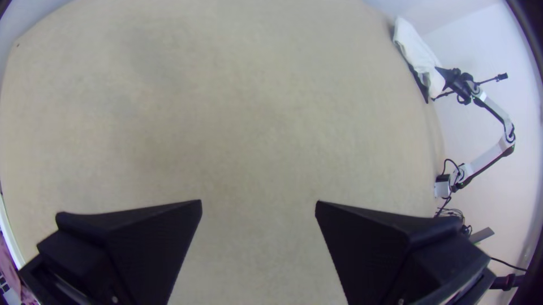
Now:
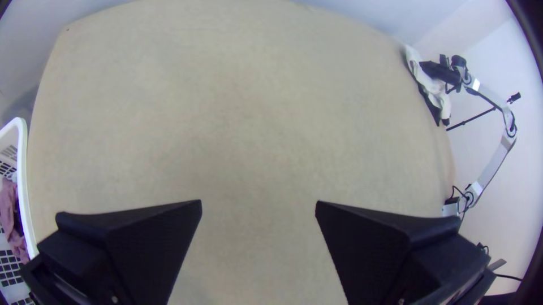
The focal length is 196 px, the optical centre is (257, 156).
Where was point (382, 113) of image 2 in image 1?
[383, 102]
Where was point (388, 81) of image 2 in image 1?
[385, 62]
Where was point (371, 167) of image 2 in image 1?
[378, 163]
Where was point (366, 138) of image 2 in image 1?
[373, 134]
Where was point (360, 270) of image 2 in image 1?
on the gripper
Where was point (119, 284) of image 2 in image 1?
on the gripper
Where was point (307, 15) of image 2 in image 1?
out of view
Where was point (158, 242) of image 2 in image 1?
on the gripper
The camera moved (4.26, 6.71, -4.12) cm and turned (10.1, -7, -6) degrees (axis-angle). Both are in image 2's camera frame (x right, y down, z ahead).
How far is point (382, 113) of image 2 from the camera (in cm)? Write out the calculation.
In image 1: (383, 102)
Lens distortion: too large to triangulate
Depth by eye ≈ 35.7 cm
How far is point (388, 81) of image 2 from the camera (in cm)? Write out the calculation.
In image 1: (385, 62)
Lens distortion: too large to triangulate
Depth by eye ≈ 41.7 cm
